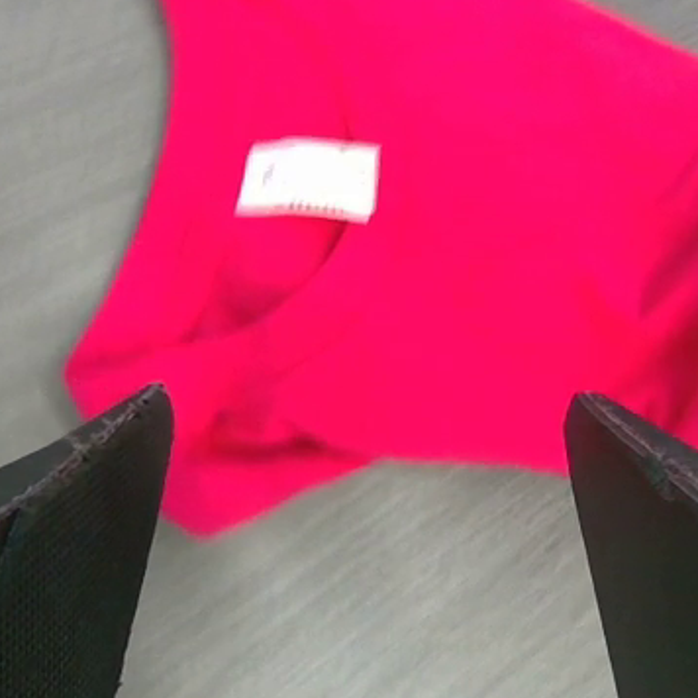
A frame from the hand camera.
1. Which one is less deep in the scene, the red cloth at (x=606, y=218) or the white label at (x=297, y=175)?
Closer: the white label
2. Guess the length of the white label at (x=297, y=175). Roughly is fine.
It comes to about 0.04 metres.
